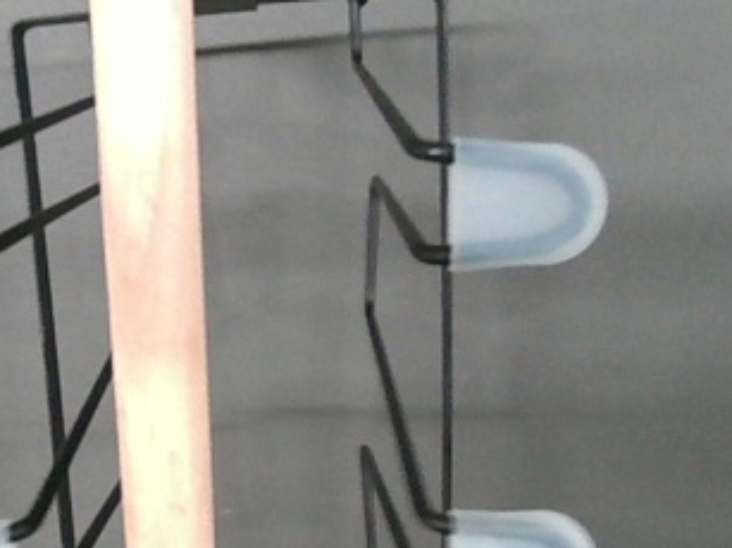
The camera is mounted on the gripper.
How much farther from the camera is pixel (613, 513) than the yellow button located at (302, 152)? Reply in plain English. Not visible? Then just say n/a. n/a
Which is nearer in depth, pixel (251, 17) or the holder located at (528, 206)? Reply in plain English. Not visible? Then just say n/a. Between pixel (251, 17) and the holder located at (528, 206), the one that comes first in depth is the holder located at (528, 206).
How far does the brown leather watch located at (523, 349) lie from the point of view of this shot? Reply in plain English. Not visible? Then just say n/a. n/a
